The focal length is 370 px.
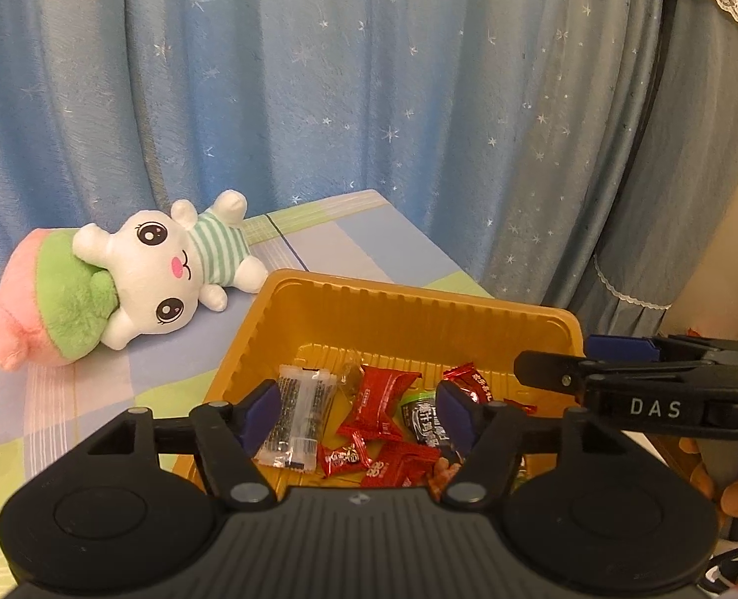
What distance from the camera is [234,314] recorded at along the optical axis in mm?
370

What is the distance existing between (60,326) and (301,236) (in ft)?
1.033

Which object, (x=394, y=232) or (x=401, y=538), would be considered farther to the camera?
(x=394, y=232)

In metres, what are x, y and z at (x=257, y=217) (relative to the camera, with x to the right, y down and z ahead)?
(-0.159, -0.118, 0.507)

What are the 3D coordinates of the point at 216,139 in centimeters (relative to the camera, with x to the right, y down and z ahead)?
(-23.8, -25.2, 50.8)

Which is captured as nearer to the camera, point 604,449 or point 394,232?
point 604,449

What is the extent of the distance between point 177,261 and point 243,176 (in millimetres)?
303

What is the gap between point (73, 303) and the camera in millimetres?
254

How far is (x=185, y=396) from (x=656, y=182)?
1175 mm

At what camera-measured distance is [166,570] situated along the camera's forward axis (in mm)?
37

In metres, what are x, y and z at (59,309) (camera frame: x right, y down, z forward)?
(-0.274, 0.009, 0.244)

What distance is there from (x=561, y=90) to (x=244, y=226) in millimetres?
891

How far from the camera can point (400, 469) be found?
23.6cm

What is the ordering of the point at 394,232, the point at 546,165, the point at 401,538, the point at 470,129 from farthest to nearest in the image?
1. the point at 546,165
2. the point at 470,129
3. the point at 394,232
4. the point at 401,538

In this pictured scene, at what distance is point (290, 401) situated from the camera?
27.4 centimetres

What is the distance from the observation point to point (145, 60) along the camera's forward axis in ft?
1.073

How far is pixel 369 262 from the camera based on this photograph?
0.440 metres

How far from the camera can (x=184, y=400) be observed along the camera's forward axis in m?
0.292

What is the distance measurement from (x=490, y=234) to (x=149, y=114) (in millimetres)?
723

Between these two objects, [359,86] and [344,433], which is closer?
[344,433]

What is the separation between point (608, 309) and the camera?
1.063 metres

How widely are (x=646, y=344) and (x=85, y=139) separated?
57.8cm

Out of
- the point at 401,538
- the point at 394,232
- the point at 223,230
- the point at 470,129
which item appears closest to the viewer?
the point at 401,538
